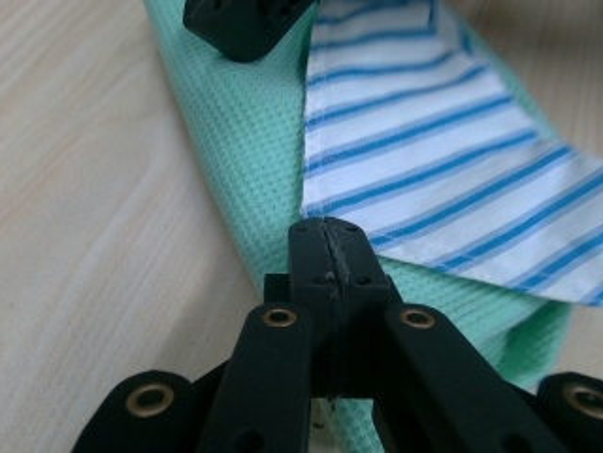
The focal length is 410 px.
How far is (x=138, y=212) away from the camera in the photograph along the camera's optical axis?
0.13 m

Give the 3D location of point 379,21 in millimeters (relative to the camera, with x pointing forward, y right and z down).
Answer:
(164, 31, -82)

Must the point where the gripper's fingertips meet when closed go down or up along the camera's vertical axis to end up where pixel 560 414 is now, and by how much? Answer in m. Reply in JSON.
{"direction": "down", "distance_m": 0.017}

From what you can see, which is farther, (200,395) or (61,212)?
(61,212)

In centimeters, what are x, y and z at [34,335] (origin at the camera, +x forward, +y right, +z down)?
(11.6, -7.8, 3.2)

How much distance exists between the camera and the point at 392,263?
0.11m

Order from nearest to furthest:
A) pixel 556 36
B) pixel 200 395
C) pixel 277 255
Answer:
1. pixel 200 395
2. pixel 277 255
3. pixel 556 36

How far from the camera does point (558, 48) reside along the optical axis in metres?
0.20

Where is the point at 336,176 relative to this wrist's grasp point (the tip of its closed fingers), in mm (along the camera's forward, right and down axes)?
(6, 5, -22)

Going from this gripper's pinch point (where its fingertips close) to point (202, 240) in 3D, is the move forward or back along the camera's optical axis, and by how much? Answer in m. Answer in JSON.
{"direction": "forward", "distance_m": 0.021}

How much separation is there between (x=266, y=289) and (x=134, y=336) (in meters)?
0.06

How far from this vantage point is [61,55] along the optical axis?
0.15 m

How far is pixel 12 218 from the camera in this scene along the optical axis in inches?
4.99

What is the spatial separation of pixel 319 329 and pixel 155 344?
0.07 metres

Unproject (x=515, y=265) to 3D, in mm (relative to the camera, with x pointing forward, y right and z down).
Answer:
(120, 62, 11)

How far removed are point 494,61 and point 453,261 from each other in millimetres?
112

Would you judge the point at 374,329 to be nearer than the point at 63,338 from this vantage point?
Yes

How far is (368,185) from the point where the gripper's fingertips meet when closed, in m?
0.03

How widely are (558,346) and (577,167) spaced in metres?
0.07

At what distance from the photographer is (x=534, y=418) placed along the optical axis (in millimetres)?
50

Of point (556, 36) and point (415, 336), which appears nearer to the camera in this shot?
point (415, 336)

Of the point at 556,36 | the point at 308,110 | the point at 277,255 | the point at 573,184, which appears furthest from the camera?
the point at 556,36

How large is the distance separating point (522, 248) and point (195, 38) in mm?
126

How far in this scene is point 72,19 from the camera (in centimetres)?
16.0

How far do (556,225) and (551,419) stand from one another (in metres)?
0.10

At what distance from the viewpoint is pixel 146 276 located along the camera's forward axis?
127 millimetres

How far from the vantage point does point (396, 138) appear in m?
0.14
